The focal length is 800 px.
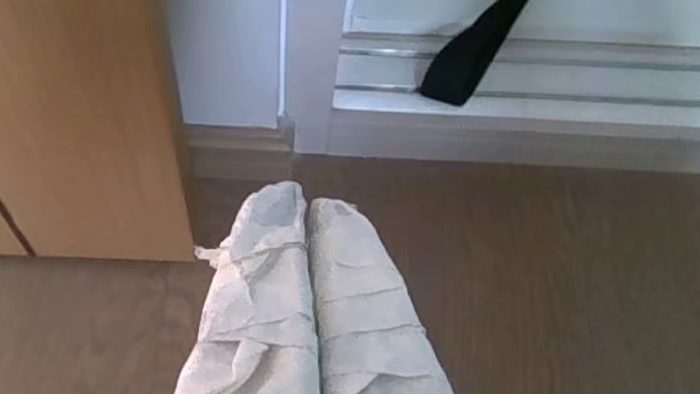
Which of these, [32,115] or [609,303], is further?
[609,303]

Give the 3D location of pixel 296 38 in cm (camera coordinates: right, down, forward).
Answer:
(-4.5, -12.5, 64.5)

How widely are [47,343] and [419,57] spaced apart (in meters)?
0.44

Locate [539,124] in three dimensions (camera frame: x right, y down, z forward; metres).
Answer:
(0.171, -0.065, 0.779)

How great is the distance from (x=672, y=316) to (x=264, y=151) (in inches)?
15.66

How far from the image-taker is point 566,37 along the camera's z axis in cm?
80.8

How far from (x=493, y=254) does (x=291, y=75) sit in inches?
10.05

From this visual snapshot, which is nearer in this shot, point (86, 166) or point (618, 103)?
point (86, 166)

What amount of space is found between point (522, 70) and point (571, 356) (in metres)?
0.27

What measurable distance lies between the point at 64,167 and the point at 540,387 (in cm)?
44.6

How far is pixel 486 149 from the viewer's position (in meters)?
0.80

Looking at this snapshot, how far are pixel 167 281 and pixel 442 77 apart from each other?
0.32m

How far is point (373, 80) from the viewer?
76.7 cm

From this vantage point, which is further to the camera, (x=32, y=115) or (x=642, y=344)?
(x=642, y=344)

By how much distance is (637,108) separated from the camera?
784 mm

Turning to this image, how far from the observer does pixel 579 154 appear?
31.94 inches

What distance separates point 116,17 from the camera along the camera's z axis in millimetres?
427

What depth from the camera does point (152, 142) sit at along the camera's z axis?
1.763 ft

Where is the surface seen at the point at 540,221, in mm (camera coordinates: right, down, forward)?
(177, 25, 794)

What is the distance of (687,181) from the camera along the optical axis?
0.83m

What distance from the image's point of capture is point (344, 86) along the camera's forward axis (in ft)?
2.50
